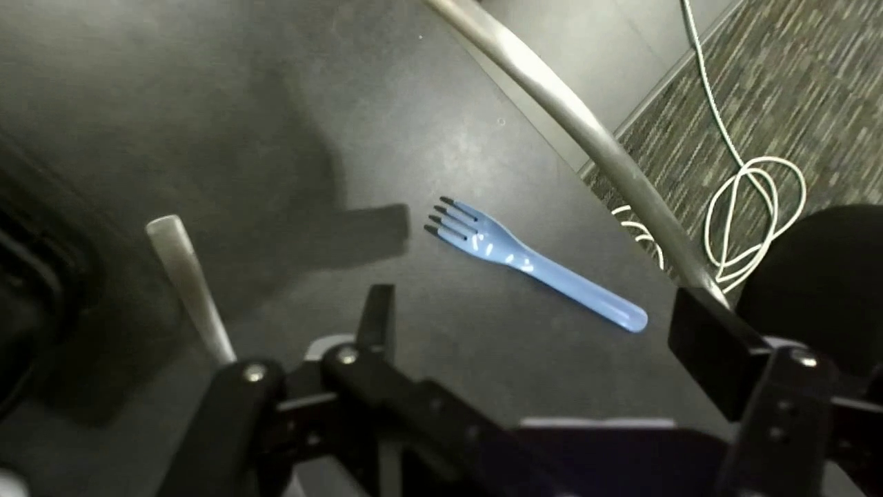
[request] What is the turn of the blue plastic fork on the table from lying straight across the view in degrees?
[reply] 28 deg
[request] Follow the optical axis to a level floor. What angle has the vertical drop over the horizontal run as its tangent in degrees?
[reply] 73 deg
